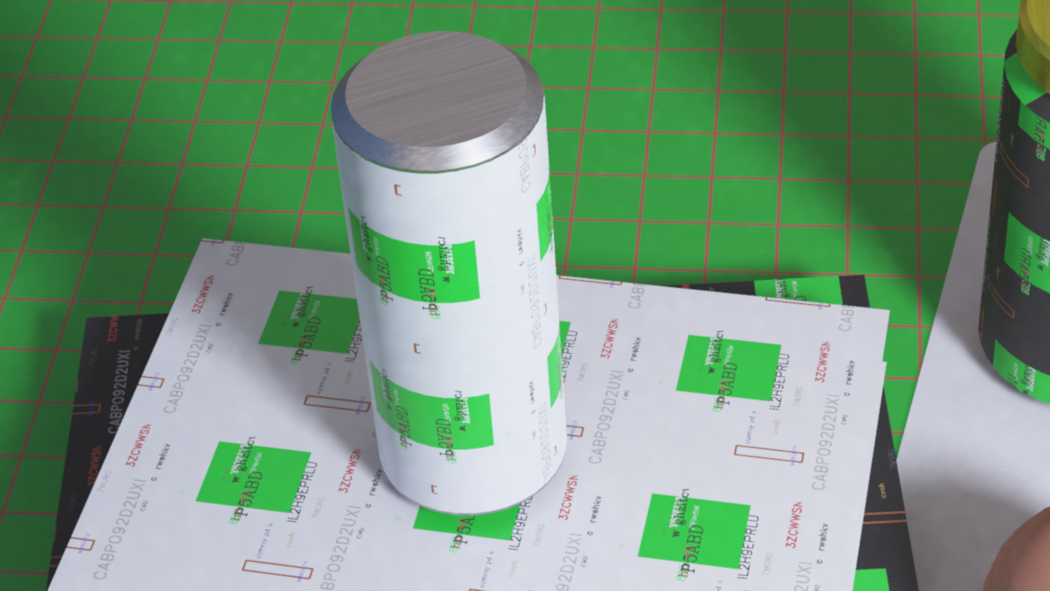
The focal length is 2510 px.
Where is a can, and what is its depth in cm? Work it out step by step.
Pixel: (454, 268)
Endpoints: (355, 287), (555, 259)
Apparent size = √((555 − 355)² + (287 − 259)²) = 202 px
Real size ≈ 5.2 cm
Depth = focal length × real size / apparent size = 2510 × 5.2 / 202 = 64.6 cm
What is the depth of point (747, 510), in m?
0.692
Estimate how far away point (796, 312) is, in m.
0.747
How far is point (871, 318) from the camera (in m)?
0.743
